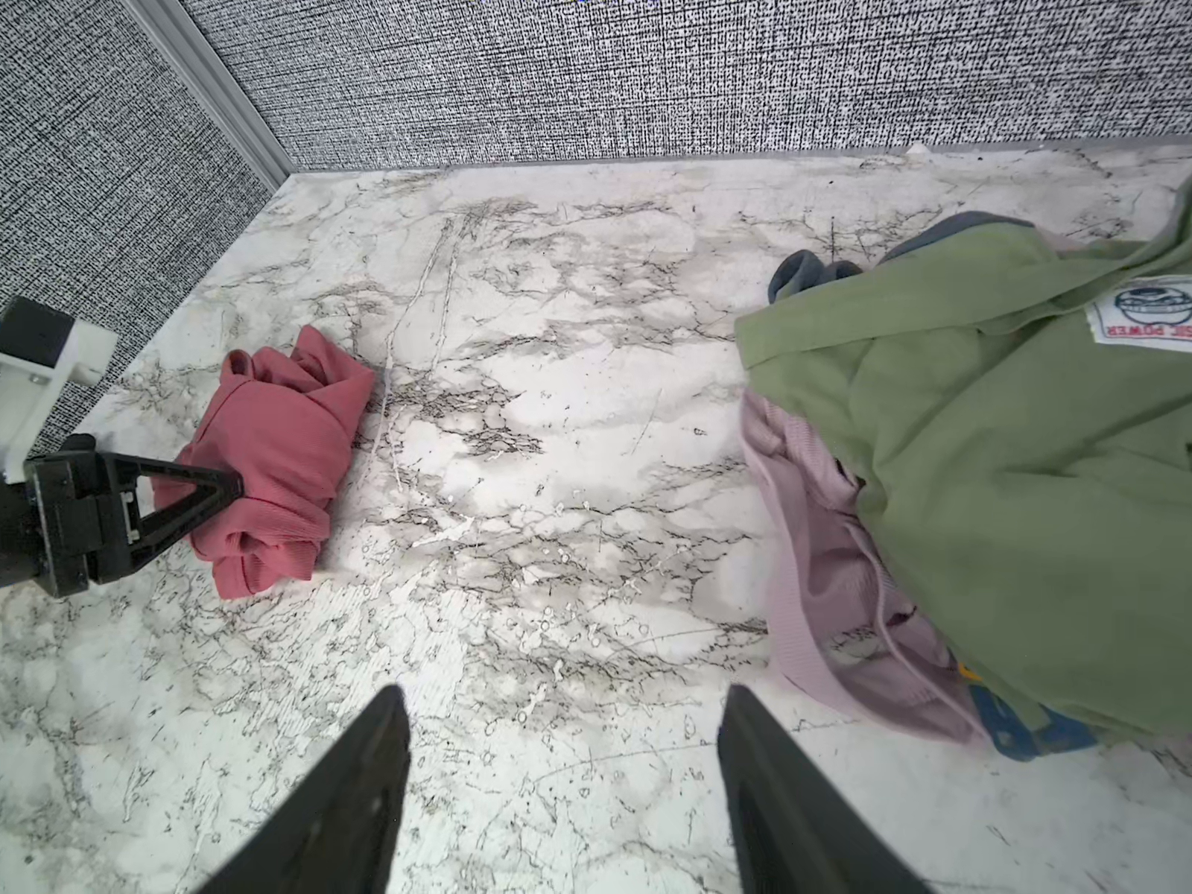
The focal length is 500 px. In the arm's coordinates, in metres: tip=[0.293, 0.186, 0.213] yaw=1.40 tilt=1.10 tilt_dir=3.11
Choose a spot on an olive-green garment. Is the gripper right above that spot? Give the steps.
Olive-green garment: at (1073, 479)
Spot straight below the gripper: (670, 772)
Offset right in the picture ~ 0.158 m
Offset up in the picture ~ 0.071 m
Picture right, in the arm's axes = (cos(yaw), sin(yaw)) = (cos(1.40), sin(1.40)) = (0.170, 0.985)
Picture up, in the arm's axes = (-sin(yaw), cos(yaw)) = (-0.985, 0.170)
Move = offset right * picture right + offset up * picture up = 0.158 * (0.170, 0.985) + 0.071 * (-0.985, 0.170) = (-0.043, 0.168) m
New position = tip + move = (0.293, 0.186) + (-0.043, 0.168) = (0.250, 0.354) m
Length of the move = sqrt((-0.043)**2 + 0.168**2) = 0.173 m
Lined up (within 0.02 m)? 0.173 >= 0.02, so no
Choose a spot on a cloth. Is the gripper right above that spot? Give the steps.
Cloth: at (283, 457)
Spot straight below the gripper: (670, 772)
Offset right in the picture ~ -0.247 m
Offset up in the picture ~ 0.184 m
Picture right, in the arm's axes = (cos(yaw), sin(yaw)) = (cos(1.40), sin(1.40)) = (0.170, 0.985)
Picture up, in the arm's axes = (-sin(yaw), cos(yaw)) = (-0.985, 0.170)
Move = offset right * picture right + offset up * picture up = -0.247 * (0.170, 0.985) + 0.184 * (-0.985, 0.170) = (-0.223, -0.212) m
New position = tip + move = (0.293, 0.186) + (-0.223, -0.212) = (0.070, -0.026) m
Length of the move = sqrt((-0.223)**2 + (-0.212)**2) = 0.308 m
Lined up (within 0.02 m)? 0.308 >= 0.02, so no
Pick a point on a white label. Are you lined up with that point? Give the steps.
White label: at (1158, 314)
Spot straight below the gripper: (670, 772)
Offset right in the picture ~ 0.222 m
Offset up in the picture ~ 0.134 m
Picture right, in the arm's axes = (cos(yaw), sin(yaw)) = (cos(1.40), sin(1.40)) = (0.170, 0.985)
Picture up, in the arm's axes = (-sin(yaw), cos(yaw)) = (-0.985, 0.170)
Move = offset right * picture right + offset up * picture up = 0.222 * (0.170, 0.985) + 0.134 * (-0.985, 0.170) = (-0.094, 0.241) m
New position = tip + move = (0.293, 0.186) + (-0.094, 0.241) = (0.199, 0.427) m
Length of the move = sqrt((-0.094)**2 + 0.241**2) = 0.259 m
Lined up (within 0.02 m)? 0.259 >= 0.02, so no
